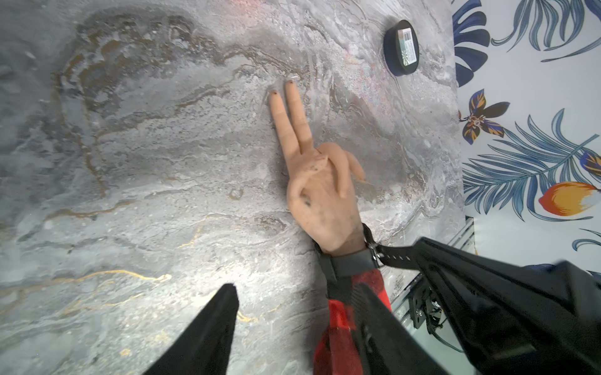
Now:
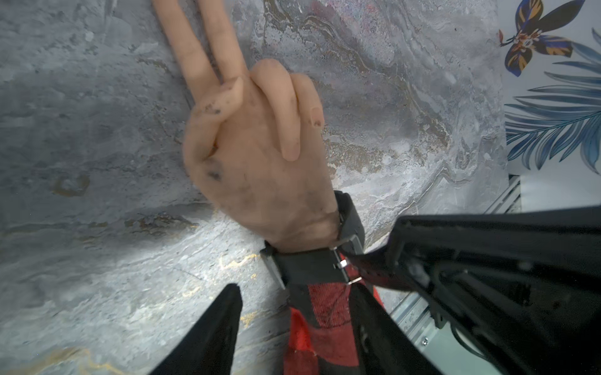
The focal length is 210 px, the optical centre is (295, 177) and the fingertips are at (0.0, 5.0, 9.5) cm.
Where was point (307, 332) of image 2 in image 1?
[342, 315]
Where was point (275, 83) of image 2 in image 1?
[339, 156]
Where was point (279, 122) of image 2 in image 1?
[340, 177]
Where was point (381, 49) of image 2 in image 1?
[387, 124]
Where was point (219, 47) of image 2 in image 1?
[302, 133]
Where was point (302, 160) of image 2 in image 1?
[348, 198]
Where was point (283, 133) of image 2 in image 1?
[342, 183]
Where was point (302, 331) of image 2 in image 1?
[338, 314]
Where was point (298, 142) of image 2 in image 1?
[349, 188]
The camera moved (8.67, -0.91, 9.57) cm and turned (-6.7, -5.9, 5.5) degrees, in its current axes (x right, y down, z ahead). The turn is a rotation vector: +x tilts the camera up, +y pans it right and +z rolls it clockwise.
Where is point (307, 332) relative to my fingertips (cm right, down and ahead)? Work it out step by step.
In image 1: (342, 315)
Lens distortion: small
Corrected for the turn = (342, 315) rotated by (6.7, 5.9, -5.5) degrees = (373, 280)
Parallax in x = 373 - 307 = 66 px
Pixels from centre = 373 - 295 = 78 px
Depth = (focal length * move right - pixels from centre * move ahead) / parallax = (210 * 8.67 - 78 * 9.57) / 66 = (1820.7 - 746.46) / 66 = 1074.24 / 66 = 16.3 cm
Right of the camera ≈ 0.9 cm
Down from the camera ≈ 11.3 cm
Offset = (right, down, depth) - fingertips = (0.9, 11.3, 16.3) - (0.0, 5.0, 9.5) = (0.9, 6.3, 6.8) cm
Would the fingertips close on that exact spot? no
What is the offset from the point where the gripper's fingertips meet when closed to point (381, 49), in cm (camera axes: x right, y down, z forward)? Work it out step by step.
In image 1: (387, 124)
Lens distortion: small, but non-square pixels can throw off triangulation
Estimated depth ≈ 23.3 cm
Right of the camera ≈ 9.6 cm
Down from the camera ≈ -13.3 cm
Offset = (right, down, depth) - fingertips = (9.6, -13.3, 23.3) - (0.0, 5.0, 9.5) = (9.6, -18.3, 13.8) cm
Would the fingertips close on that exact spot? no
